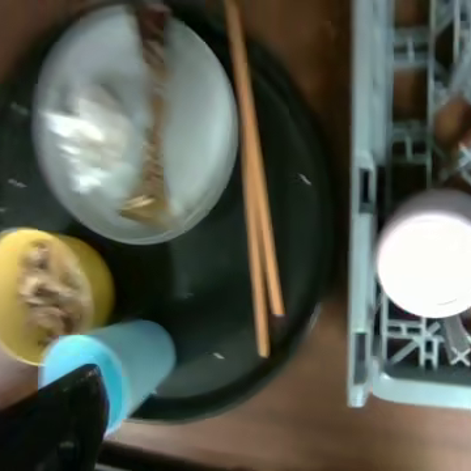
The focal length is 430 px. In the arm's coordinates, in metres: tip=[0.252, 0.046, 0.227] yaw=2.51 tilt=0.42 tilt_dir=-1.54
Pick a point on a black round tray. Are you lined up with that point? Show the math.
Black round tray: pixel (182, 288)
Going straight down, the gripper lands at: (355, 273)
Offset right in the image ≈ -0.160 m
Offset up in the image ≈ -0.042 m
Image right, in the arm's axes = (cos(yaw), sin(yaw)) = (cos(2.51), sin(2.51)) = (-0.807, 0.590)
Image up, in the arm's axes = (-sin(yaw), cos(yaw)) = (-0.590, -0.807)
Move = offset right · image right + offset up · image up = -0.160 · (-0.807, 0.590) + (-0.042) · (-0.590, -0.807) = (0.154, -0.061) m
New position = tip + move = (0.252, 0.046) + (0.154, -0.061) = (0.406, -0.015) m
Length of the move = √(0.154² + (-0.061)²) = 0.166 m
Lined up (within 0.02 m)? 0.166 ≥ 0.02, so no
